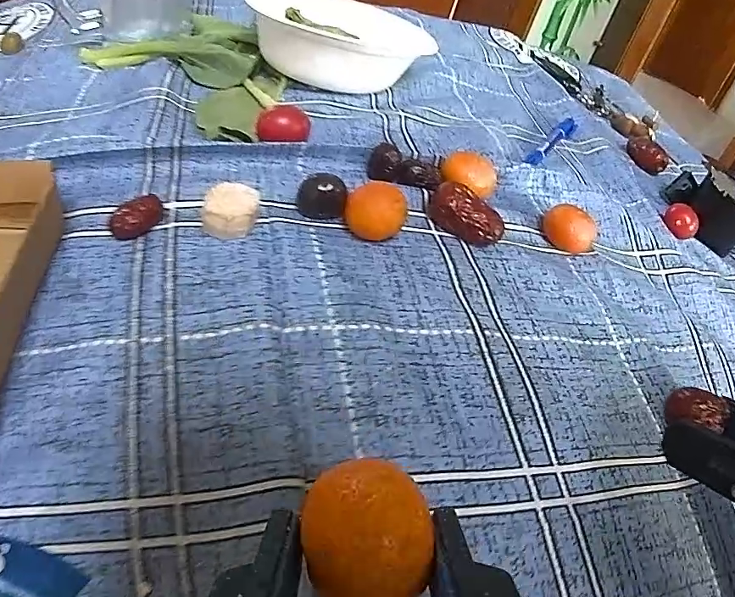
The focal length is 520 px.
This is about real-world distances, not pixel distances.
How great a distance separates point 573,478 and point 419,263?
0.429 feet

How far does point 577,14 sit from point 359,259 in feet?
3.473

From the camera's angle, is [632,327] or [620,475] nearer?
[620,475]

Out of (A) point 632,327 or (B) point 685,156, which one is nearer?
(A) point 632,327

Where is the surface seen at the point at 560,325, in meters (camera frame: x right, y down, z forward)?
(0.102, 0.012, 0.264)

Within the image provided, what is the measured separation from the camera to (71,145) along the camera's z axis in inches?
9.76

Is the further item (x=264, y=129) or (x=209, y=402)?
(x=264, y=129)

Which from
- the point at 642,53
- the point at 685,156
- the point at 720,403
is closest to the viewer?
the point at 720,403

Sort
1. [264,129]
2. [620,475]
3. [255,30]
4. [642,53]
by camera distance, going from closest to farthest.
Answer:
1. [620,475]
2. [264,129]
3. [255,30]
4. [642,53]

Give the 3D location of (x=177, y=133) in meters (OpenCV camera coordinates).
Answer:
(-0.114, -0.105, 0.295)

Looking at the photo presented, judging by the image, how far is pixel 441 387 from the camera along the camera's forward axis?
0.218 metres

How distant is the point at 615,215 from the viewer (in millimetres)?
339

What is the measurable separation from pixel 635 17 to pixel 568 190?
859mm

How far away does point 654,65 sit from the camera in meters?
3.794

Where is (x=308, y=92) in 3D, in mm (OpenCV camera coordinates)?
(-43, -157, 370)

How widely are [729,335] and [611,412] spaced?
0.507ft

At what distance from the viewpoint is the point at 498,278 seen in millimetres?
278

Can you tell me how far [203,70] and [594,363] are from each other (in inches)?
13.13

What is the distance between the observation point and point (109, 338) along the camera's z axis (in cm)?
19.7

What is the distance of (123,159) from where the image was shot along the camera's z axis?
266mm

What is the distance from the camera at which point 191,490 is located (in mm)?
164

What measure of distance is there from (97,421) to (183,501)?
4.7 centimetres

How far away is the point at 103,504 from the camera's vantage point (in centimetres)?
15.2
